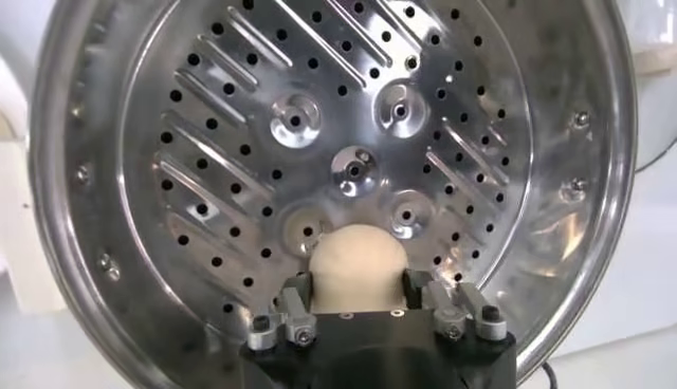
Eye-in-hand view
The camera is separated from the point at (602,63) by 20.0 centimetres.
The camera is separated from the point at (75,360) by 36.1 centimetres.
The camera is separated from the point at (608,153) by 21.2 centimetres.
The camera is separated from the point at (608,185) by 21.4 centimetres.
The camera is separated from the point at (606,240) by 21.5 centimetres.
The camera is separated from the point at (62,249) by 15.1 centimetres.
